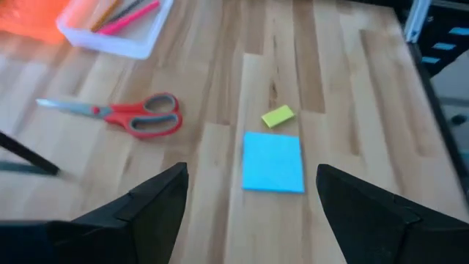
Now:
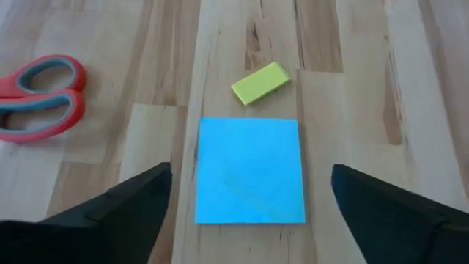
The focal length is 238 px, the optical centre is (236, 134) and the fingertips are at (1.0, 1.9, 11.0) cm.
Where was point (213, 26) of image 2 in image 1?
[250, 82]
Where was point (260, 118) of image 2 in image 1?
[278, 135]
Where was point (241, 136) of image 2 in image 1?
[267, 144]
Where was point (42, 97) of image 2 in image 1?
[158, 114]
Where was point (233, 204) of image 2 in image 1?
[263, 179]
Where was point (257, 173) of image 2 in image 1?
[276, 164]
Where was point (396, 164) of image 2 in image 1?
[356, 166]
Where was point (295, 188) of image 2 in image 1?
[298, 173]
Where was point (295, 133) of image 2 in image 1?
[298, 144]
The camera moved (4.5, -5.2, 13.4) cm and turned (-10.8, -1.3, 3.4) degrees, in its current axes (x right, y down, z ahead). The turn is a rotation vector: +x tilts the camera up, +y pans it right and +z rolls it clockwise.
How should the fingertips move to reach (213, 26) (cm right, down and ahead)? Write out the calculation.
In image 1: (250, 82)
Lens distortion: small
Corrected for the turn = (250, 82) rotated by (10.8, 1.3, -3.4) degrees = (252, 31)
Parallax in x = 252 - 213 = 39 px
Pixels from centre = 252 - 236 = 16 px
Depth = (focal length * move right - pixels from centre * move ahead) / parallax = (238 * 4.5 - 16 * 13.4) / 39 = (1071 - 214.4) / 39 = 856.6 / 39 = 22.0 cm
Right of the camera = (x - centre x) * depth / focal length = (213 - 236) * 22.0 / 238 = -2.1 cm
Down from the camera = (y - centre y) * depth / focal length = (26 - 134) * 22.0 / 238 = -10.0 cm
From the fingertips = (right, down, depth) - fingertips = (-2.1, -10.0, 22.0) - (1.0, 1.9, 11.0) = (-3.1, -11.9, 11.0) cm
Would closing now pinch that exact spot? no
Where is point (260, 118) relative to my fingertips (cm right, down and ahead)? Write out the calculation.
In image 1: (278, 135)
Lens distortion: small
Corrected for the turn = (278, 135) rotated by (10.8, 1.3, -3.4) degrees = (283, 87)
Parallax in y = 87 - 118 = -31 px
Pixels from centre = 87 - 134 = -47 px
Depth = (focal length * move down - pixels from centre * move ahead) / parallax = (238 * (-5.2) - (-47) * 13.4) / (-31) = (-1237.6 - (-629.8)) / (-31) = -607.8 / (-31) = 19.6 cm
Right of the camera = (x - centre x) * depth / focal length = (260 - 236) * 19.6 / 238 = 2.0 cm
Down from the camera = (y - centre y) * depth / focal length = (118 - 134) * 19.6 / 238 = -1.3 cm
From the fingertips = (right, down, depth) - fingertips = (2.0, -1.3, 19.6) - (1.0, 1.9, 11.0) = (1.0, -3.2, 8.6) cm
Would closing now pinch that exact spot? no
